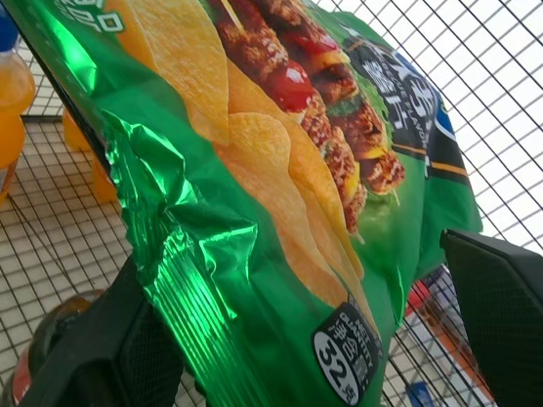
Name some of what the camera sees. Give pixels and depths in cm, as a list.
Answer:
- green crisp bag [270, 217]: 7.2 cm

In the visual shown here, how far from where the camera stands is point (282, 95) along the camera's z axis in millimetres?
101

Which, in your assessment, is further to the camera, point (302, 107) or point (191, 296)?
point (302, 107)

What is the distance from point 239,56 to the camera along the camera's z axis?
9.8 centimetres

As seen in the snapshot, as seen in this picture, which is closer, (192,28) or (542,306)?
(542,306)

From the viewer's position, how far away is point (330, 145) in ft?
0.348

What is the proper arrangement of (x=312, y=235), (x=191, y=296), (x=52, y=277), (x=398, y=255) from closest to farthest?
(x=191, y=296) → (x=312, y=235) → (x=398, y=255) → (x=52, y=277)

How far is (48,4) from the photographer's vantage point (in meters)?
0.071

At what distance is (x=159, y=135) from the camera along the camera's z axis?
0.217 ft

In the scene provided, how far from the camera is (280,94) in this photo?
0.331 feet

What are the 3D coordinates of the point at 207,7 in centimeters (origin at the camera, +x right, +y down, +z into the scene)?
(-1.6, -5.0, 9.8)

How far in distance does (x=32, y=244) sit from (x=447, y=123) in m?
0.298

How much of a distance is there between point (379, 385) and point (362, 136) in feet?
0.237

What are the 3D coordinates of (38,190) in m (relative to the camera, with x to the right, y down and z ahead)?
(-0.194, -0.011, 0.323)

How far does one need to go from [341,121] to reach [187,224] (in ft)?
0.223

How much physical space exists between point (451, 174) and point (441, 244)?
0.235 feet

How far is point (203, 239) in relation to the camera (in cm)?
6.2

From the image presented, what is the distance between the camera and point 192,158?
68mm
